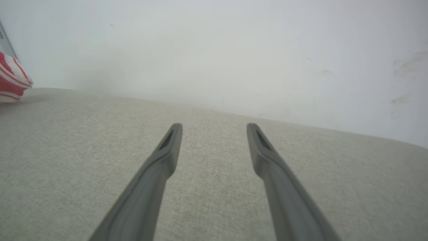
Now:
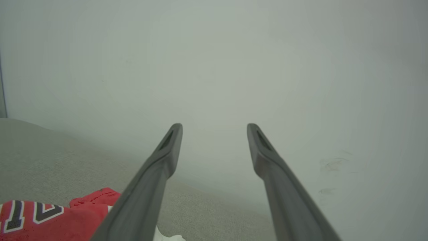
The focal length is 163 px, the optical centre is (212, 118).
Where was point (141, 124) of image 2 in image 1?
[165, 64]
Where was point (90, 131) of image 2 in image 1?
[116, 87]
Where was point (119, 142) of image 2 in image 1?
[147, 91]
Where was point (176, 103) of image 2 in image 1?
[200, 25]
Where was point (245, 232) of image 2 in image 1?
[326, 143]
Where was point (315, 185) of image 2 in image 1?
[387, 94]
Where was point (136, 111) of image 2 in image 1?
[156, 50]
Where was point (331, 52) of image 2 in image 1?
out of view
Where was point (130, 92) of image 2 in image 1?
[144, 28]
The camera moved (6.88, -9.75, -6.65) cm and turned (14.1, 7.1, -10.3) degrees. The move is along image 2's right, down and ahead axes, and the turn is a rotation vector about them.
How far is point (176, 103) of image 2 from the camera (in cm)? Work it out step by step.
Same point in image 1: (200, 25)
Lens distortion: small
Without the rotation = (200, 25) rotated by (-14.1, -7.1, 10.3) degrees = (194, 69)
Shift in y = 69 - 103 = -34 px
Pixels from centre = 69 - 118 = -49 px
Depth = (focal length * move down - pixels from centre * move ahead) / shift = (163 * (-9.75) - (-49) * (-6.65)) / (-34) = (-1589.25 - 325.85) / (-34) = -1915.1 / (-34) = 56.3 cm
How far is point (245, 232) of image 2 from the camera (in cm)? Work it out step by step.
Same point in image 1: (326, 143)
Lens distortion: small
Without the rotation = (326, 143) rotated by (-14.1, -7.1, 10.3) degrees = (296, 202)
Shift in x = 296 - 245 = 51 px
Pixels from centre = 296 - 212 = 84 px
Depth = (focal length * move right - pixels from centre * move ahead) / shift = (163 * 6.88 - 84 * (-6.65)) / 51 = (1121.44 - (-558.6)) / 51 = 1680.04 / 51 = 32.9 cm
